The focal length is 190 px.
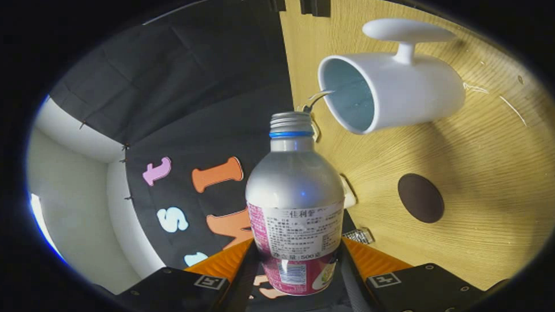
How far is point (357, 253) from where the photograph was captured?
0.323 ft

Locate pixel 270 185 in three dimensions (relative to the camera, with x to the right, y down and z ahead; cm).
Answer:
(-0.4, 1.8, 10.2)

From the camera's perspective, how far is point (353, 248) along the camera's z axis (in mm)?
105

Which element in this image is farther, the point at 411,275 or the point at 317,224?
the point at 317,224

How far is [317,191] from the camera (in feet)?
0.321

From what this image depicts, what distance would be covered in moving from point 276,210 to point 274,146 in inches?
1.76

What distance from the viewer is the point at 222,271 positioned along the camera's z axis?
0.085m

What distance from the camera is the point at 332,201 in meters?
0.101

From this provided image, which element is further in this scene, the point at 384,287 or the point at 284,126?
the point at 284,126

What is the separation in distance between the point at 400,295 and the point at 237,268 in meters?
0.090

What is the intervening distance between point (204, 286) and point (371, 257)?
0.099 m

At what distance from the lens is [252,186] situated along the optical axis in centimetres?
11.1

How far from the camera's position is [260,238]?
11.0cm

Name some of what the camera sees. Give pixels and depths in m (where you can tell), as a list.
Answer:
- bottle (295, 201): 0.096 m
- cup (390, 93)
- bench (493, 179)
- coaster (421, 198)
- black cloth wall (178, 76)

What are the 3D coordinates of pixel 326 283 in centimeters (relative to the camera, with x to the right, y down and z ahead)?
(3.8, 11.5, 11.2)

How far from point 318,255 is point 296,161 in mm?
70

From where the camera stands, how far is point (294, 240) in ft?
0.323
